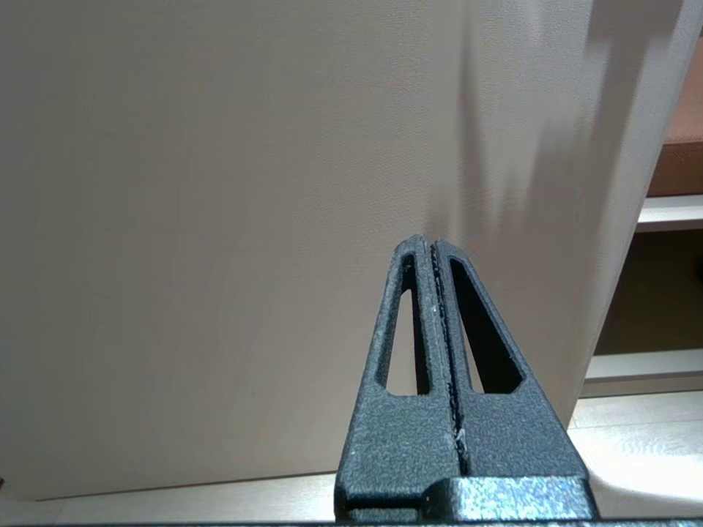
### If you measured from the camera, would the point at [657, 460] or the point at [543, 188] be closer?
Should be the point at [543, 188].

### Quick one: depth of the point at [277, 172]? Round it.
Depth: 47 cm.

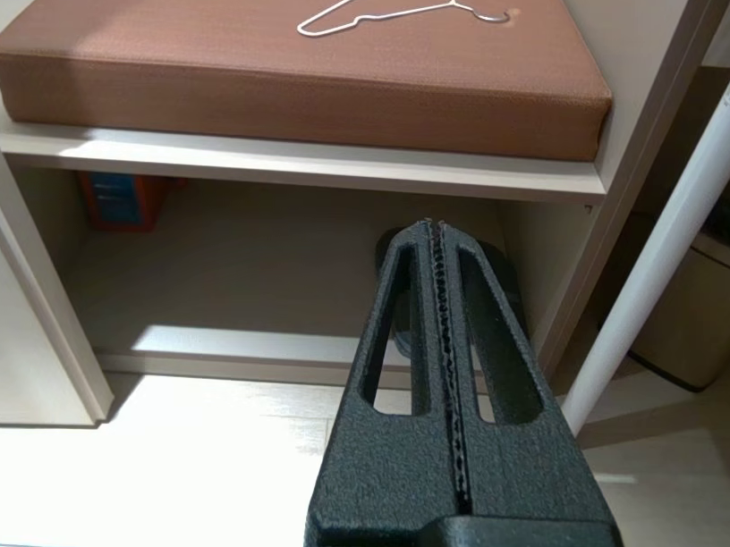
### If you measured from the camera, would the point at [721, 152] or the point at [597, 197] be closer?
Should be the point at [721, 152].

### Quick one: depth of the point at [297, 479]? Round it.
Depth: 84 cm.

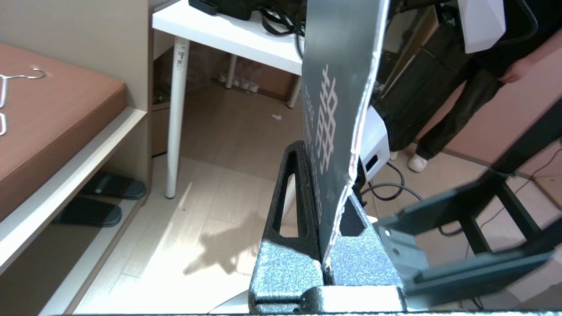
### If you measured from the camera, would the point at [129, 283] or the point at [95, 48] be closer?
Should be the point at [95, 48].

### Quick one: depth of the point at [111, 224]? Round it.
Depth: 95 cm.

